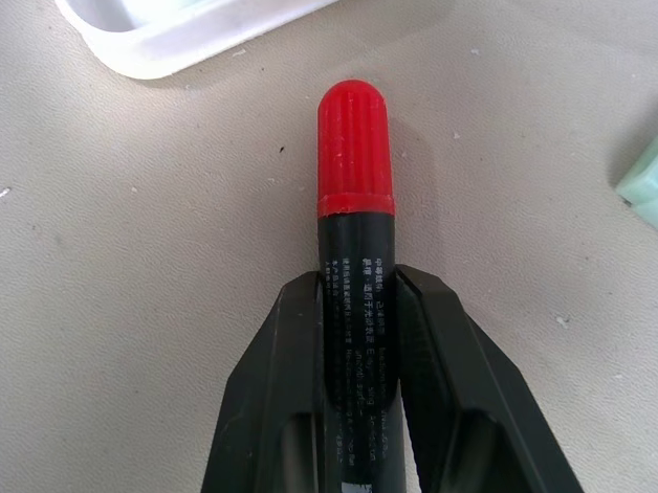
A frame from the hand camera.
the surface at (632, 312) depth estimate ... 4 inches.
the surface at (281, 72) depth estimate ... 4 inches.
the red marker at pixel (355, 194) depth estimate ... 3 inches.
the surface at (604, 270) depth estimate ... 4 inches.
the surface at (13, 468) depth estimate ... 4 inches.
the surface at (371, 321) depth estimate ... 3 inches.
